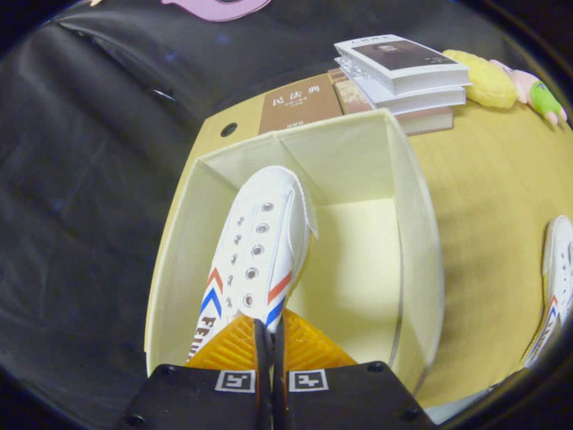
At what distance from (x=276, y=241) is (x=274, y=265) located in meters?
0.017

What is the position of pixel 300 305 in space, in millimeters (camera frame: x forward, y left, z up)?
(263, -19, -129)

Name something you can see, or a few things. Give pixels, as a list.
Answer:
- smooth wood-look table [501,200]

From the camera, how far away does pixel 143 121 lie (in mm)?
606

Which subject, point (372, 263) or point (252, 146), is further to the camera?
point (372, 263)

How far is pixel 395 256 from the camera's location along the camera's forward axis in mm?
231

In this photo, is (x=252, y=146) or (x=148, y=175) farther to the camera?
(x=148, y=175)

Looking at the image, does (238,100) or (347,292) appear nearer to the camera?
(347,292)

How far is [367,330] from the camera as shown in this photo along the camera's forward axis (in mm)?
213

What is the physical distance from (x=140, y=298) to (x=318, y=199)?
2.111 feet

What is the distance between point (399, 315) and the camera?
0.202m

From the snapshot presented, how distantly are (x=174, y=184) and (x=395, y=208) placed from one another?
717 millimetres

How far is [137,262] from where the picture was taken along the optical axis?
0.576m

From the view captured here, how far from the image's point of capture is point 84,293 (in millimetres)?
403

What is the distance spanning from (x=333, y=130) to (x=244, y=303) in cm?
15.5

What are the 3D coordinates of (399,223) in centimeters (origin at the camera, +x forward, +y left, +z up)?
(23.2, -12.8, -1.0)

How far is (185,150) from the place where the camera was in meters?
0.759

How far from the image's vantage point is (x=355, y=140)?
16.9cm
